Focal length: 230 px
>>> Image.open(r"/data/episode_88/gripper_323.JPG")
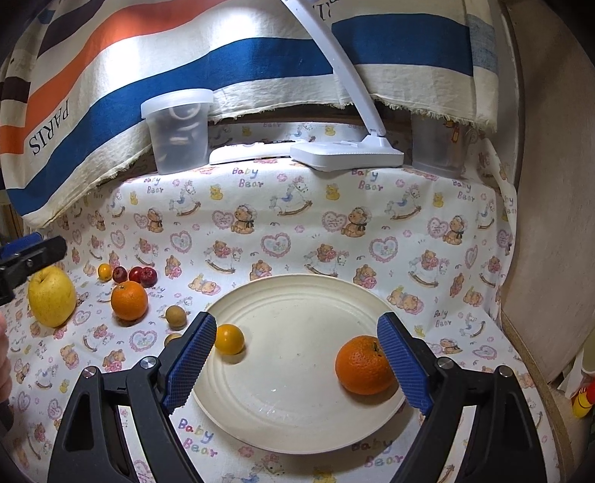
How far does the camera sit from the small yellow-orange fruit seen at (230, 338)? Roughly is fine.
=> 184 mm.
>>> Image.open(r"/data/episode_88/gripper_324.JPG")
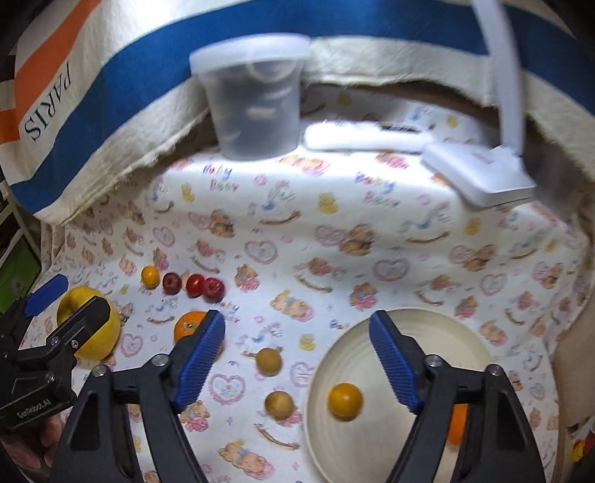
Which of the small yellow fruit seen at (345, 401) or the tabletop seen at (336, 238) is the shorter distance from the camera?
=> The small yellow fruit.
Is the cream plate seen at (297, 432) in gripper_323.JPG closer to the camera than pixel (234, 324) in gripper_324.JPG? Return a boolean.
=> True
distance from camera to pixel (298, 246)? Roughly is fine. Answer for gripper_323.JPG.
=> 283 mm.
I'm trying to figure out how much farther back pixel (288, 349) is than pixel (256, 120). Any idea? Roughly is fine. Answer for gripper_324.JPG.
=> 43 mm.
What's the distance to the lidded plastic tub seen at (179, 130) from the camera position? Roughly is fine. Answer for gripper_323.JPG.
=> 245 mm.
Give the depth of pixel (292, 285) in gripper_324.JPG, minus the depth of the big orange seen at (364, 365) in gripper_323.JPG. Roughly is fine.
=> 111 mm.
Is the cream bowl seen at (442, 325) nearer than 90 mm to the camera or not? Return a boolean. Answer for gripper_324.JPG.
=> False
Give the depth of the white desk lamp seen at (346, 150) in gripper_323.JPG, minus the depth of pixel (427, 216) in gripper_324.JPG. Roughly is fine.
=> 62 mm.
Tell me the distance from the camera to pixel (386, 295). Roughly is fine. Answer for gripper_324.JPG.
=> 238 mm.
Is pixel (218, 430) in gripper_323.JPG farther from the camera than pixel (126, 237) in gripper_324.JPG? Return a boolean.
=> False
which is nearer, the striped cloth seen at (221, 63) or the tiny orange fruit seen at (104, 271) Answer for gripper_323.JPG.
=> The striped cloth.
